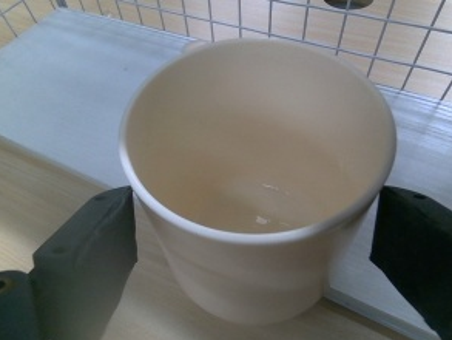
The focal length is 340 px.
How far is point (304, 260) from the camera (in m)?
0.078
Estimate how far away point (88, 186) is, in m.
0.227
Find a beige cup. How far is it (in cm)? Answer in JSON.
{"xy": [258, 142], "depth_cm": 16.1}
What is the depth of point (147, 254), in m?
0.195
